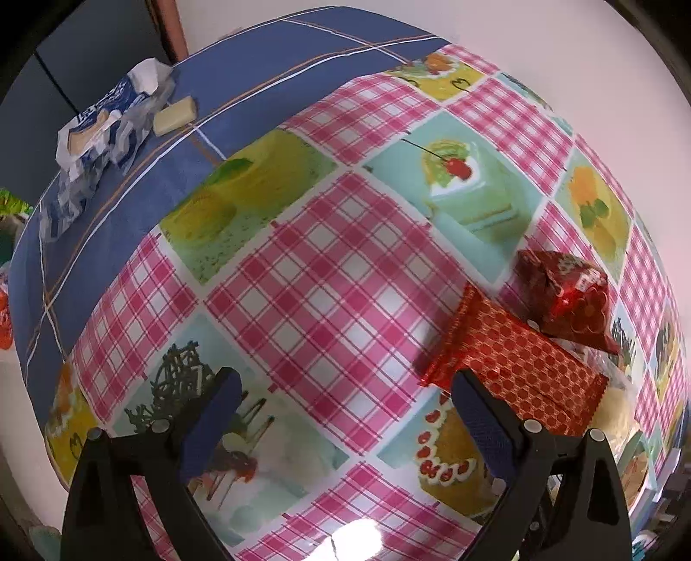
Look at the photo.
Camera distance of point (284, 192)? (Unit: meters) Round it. 0.13 m
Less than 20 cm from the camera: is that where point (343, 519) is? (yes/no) Yes
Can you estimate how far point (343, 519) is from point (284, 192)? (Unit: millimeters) 175 mm
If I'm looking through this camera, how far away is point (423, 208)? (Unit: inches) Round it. 5 in
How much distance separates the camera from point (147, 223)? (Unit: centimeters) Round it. 12 cm
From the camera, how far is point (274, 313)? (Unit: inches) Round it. 5 in
